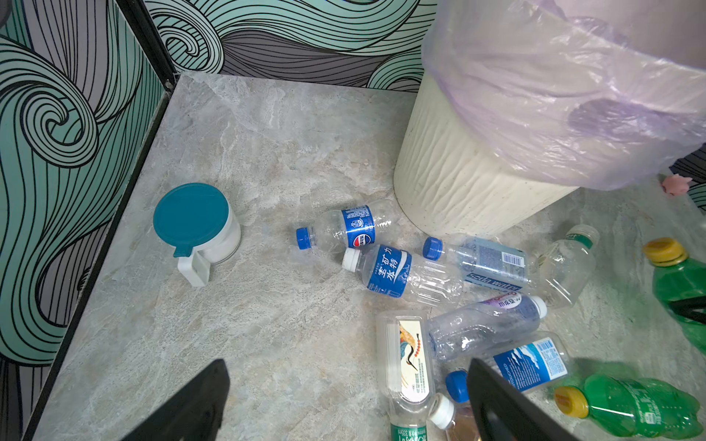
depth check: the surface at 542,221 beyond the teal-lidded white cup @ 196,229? Yes
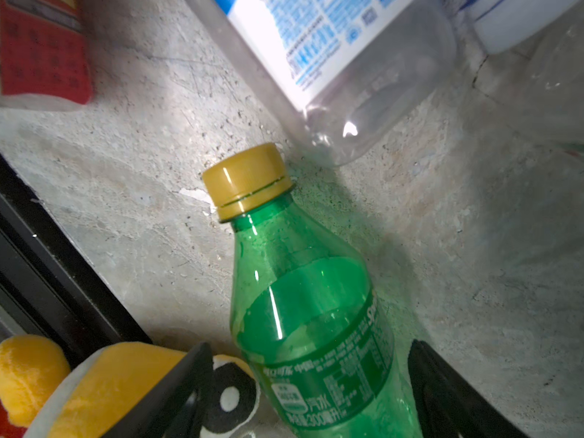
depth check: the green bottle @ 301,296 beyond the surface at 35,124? No
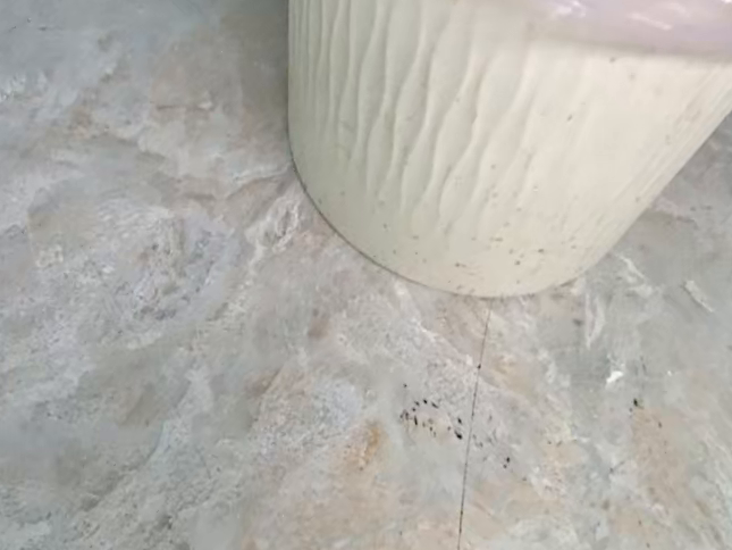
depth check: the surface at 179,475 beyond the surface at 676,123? Yes
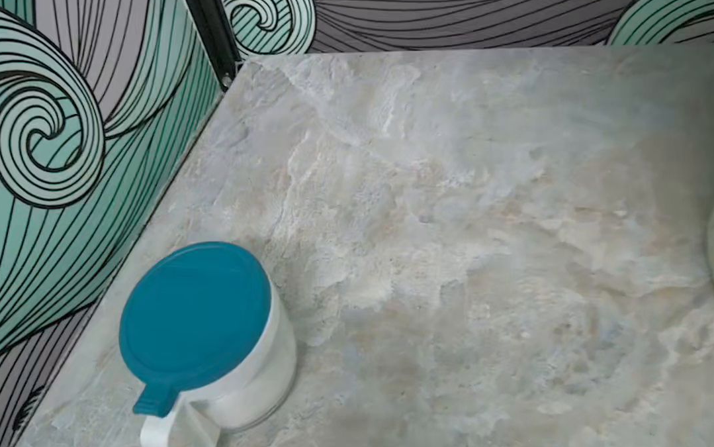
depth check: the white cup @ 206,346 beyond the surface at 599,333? No
